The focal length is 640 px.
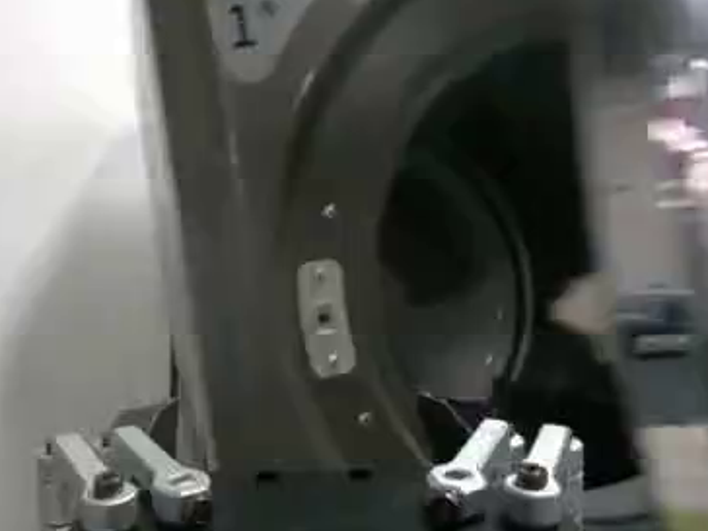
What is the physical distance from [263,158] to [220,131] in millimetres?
38

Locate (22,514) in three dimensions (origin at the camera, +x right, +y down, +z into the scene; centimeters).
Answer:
(-63.9, 48.2, 116.6)

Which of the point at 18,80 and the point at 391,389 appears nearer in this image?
the point at 391,389

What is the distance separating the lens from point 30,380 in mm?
1195

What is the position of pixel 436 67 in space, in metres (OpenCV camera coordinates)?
(0.062, -0.154, 0.509)

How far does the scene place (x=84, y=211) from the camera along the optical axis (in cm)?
126.1

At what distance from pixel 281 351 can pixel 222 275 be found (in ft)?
0.231

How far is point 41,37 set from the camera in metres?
1.264

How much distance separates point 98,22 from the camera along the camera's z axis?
130.7 cm

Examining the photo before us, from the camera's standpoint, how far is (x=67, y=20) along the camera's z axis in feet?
4.219

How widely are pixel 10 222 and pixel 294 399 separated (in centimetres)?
100.3

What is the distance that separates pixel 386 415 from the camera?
0.481m

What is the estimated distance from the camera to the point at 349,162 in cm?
48.6

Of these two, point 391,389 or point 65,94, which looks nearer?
point 391,389

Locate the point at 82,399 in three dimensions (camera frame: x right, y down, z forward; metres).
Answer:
(-0.541, 0.268, 1.223)

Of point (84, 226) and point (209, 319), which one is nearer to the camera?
point (209, 319)

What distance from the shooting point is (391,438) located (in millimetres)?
479

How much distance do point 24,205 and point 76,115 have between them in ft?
0.707

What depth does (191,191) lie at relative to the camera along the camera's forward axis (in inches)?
18.75

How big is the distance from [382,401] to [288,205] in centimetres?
16.1

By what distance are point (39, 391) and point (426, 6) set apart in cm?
106.5
